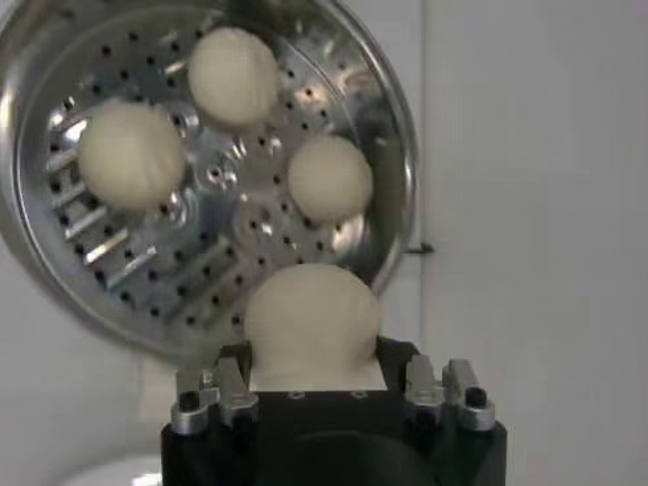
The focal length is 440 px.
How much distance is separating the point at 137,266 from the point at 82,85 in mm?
143

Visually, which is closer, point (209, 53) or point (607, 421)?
point (209, 53)

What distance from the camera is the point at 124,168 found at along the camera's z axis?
0.285 meters

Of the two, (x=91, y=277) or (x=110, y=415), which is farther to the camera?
(x=110, y=415)

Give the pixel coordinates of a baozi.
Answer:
[312,321]

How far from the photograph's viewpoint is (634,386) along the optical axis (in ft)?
1.144

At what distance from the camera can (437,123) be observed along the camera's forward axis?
62.9cm

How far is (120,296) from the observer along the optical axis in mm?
309

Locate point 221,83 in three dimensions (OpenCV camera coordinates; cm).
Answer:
(-8.0, -12.2, 33.1)

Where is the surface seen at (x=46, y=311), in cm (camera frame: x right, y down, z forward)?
(-27.5, 6.7, 41.0)

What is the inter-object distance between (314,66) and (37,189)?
9.91 inches

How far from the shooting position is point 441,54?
0.639 metres

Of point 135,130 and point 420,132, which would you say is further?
point 420,132

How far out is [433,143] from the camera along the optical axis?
628 mm

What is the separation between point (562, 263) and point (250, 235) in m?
0.291

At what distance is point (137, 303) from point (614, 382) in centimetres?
38.3

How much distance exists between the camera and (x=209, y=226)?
345mm

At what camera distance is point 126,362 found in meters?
0.433
